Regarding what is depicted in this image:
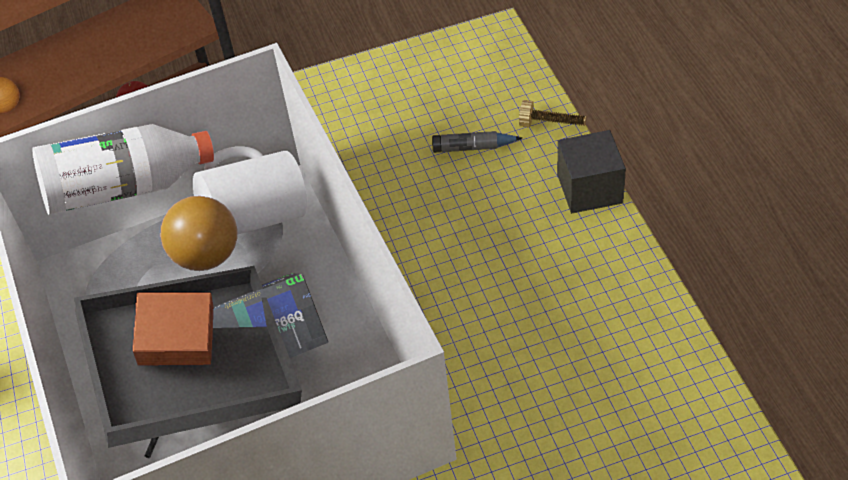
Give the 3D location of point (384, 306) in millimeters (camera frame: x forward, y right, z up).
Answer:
(1112, -36, -60)

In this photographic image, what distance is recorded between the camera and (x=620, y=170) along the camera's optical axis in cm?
120.4

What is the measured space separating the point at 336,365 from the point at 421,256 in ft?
0.49

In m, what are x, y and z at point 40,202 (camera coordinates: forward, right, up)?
(1.202, -0.377, 0.037)

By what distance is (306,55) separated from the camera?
265.0 cm

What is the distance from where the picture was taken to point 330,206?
47.58 inches

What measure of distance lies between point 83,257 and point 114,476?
26.3 cm

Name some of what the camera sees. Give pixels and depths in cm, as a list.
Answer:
- ball [199, 233]: 104.7 cm
- bolt [547, 116]: 130.8 cm

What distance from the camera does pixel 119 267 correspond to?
1205 mm

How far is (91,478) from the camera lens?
103.4 centimetres

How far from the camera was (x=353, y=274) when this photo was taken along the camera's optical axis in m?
1.21

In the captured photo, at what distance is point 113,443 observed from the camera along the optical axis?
955 mm

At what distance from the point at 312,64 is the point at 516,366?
1610 millimetres

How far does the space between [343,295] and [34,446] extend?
31.8 centimetres

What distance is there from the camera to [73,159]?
3.594ft

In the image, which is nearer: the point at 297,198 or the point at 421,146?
the point at 297,198

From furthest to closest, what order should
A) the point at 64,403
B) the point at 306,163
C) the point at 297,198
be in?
the point at 306,163, the point at 297,198, the point at 64,403

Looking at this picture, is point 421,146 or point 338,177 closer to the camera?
point 338,177
